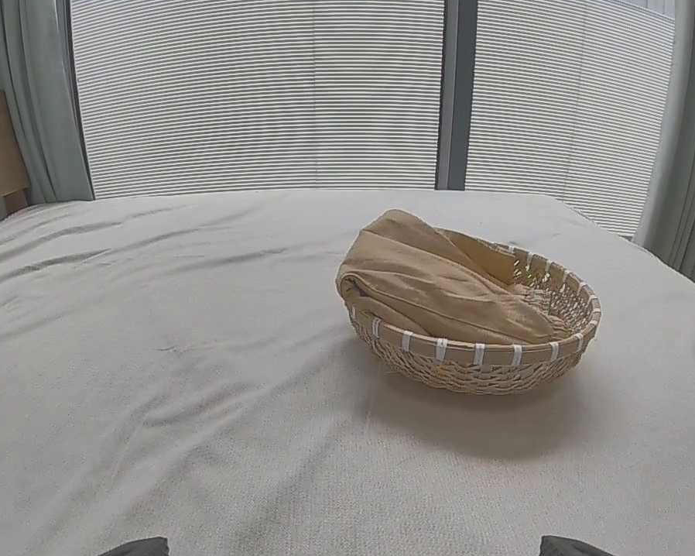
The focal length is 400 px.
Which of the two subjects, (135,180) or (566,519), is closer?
(566,519)

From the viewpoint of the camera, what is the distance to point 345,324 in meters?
0.487

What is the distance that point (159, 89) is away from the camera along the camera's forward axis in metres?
1.338

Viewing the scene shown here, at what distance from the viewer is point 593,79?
123.8 centimetres

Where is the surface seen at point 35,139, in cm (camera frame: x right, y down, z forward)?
(-113.9, -54.8, 123.6)

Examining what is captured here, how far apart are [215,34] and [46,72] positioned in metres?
0.607

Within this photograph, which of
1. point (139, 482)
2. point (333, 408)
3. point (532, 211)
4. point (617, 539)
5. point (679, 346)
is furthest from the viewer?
point (532, 211)

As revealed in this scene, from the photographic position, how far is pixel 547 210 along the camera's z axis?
1128 mm

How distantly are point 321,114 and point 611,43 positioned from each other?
3.517 ft

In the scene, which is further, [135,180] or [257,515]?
[135,180]

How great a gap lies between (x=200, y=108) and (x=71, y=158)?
0.520m

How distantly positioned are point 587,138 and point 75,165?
1.876 metres

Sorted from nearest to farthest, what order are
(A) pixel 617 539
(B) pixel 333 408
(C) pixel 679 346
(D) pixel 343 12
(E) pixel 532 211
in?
(A) pixel 617 539 < (B) pixel 333 408 < (C) pixel 679 346 < (E) pixel 532 211 < (D) pixel 343 12

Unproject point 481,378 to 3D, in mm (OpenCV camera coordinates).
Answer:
(114, 83, 321)

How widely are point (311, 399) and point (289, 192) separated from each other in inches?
39.20

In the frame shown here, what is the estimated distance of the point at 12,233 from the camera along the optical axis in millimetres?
979

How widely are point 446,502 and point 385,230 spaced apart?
1.102 feet

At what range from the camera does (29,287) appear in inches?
24.77

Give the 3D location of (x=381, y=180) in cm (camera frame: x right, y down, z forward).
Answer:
(12.7, -36.3, 149.3)

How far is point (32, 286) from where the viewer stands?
2.083 ft

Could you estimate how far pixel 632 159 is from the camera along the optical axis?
1.326 meters

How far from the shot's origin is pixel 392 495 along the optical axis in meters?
0.256

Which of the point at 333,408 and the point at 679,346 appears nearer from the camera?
the point at 333,408
